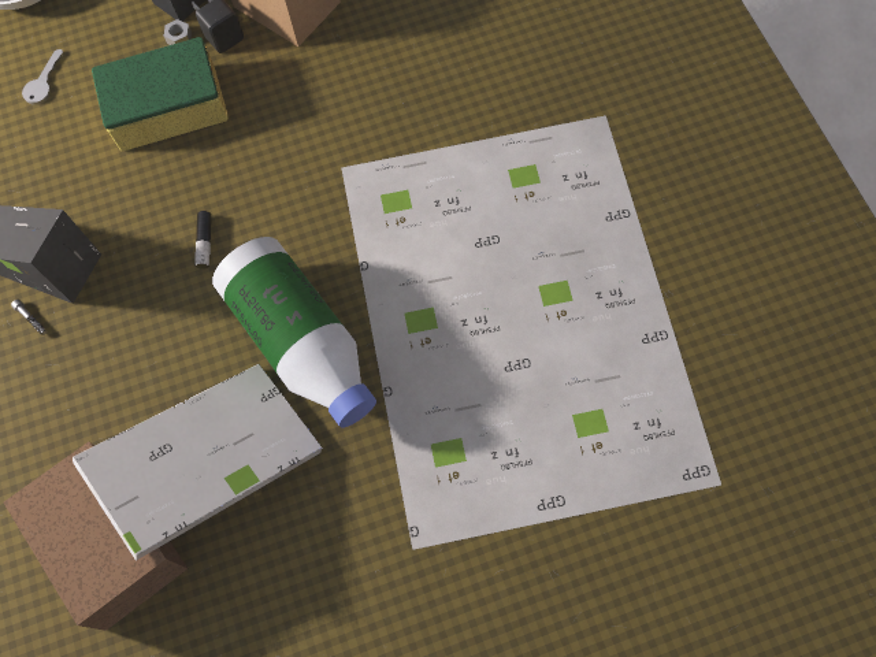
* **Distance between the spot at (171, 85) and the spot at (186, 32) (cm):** 7.7
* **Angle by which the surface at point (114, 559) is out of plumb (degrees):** 90
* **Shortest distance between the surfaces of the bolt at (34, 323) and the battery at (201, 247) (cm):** 11.6
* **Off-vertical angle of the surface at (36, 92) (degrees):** 88
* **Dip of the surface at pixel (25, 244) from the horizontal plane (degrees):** 30
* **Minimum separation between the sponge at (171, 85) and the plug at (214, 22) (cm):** 1.1
